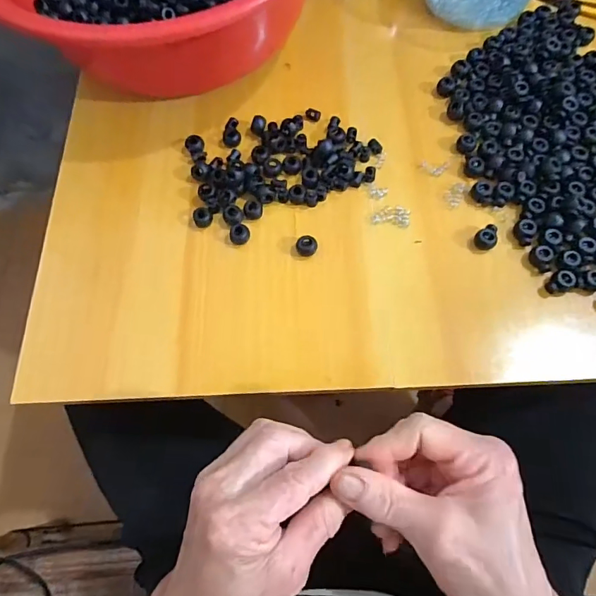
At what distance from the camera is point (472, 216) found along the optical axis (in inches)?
14.90

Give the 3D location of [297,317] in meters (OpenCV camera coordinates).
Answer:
(-0.001, 0.016, 0.353)

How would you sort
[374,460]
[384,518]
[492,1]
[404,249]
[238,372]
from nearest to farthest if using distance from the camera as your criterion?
[384,518], [374,460], [238,372], [404,249], [492,1]

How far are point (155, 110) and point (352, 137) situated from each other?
0.657 feet

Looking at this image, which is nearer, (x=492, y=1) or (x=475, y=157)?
(x=475, y=157)

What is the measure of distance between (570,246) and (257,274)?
0.26 meters

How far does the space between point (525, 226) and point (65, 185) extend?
0.41 metres

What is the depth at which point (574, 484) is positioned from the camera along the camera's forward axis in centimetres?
35.1

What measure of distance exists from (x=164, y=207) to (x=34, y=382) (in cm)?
18.1

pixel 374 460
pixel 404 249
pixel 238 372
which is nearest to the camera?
pixel 374 460

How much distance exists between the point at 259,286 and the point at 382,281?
103mm

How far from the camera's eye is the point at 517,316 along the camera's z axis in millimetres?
347

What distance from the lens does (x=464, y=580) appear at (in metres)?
0.21

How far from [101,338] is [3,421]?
0.63 metres

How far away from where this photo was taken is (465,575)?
20.7cm

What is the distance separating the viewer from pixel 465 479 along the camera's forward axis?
226mm

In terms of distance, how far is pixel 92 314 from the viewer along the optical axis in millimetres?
361

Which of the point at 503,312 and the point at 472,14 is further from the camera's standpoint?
the point at 472,14

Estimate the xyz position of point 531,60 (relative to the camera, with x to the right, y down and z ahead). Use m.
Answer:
(0.229, -0.233, 0.425)

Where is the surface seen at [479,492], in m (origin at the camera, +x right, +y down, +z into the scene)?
(0.092, 0.099, 0.220)

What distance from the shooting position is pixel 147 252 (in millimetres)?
384

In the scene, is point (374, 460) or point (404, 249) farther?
point (404, 249)

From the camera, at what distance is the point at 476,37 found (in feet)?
1.52
